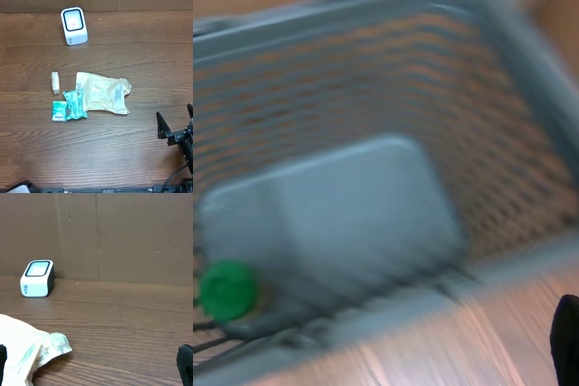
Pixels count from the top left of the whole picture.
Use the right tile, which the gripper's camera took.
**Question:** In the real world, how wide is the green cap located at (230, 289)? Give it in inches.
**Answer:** 2.6 in

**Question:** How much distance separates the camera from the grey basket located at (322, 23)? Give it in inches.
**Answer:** 13.4 in

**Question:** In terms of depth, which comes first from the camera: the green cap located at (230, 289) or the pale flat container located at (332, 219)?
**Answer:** The green cap

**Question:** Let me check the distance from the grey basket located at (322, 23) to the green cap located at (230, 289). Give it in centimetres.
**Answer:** 29.6 cm

